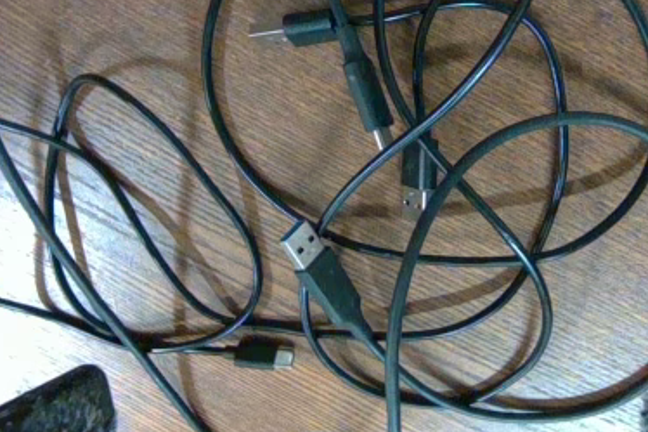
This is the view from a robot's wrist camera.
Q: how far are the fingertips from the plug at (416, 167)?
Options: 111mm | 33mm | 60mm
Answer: 111mm
